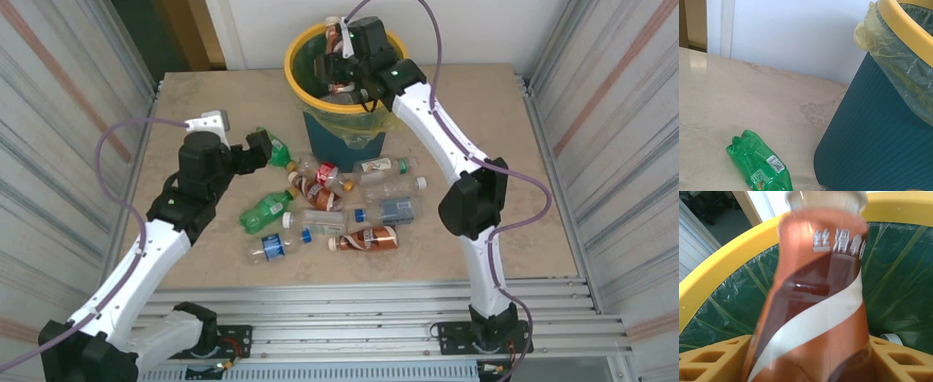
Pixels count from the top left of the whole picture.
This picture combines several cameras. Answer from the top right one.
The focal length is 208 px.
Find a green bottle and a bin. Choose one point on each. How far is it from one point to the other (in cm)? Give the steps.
Green bottle: pixel (760, 169), depth ≈ 34.4 cm
Bin: pixel (914, 36), depth ≈ 16.7 cm
Difference in the image plane ≈ 21.3 cm
Depth difference = 34.4 − 16.7 = 17.7 cm
Total distance = √(difference in the image plane² + depth difference²) = √(21.3² + 17.7²) = 27.7 cm
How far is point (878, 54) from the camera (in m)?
0.20
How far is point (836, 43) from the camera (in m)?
0.56
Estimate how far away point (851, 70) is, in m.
0.63
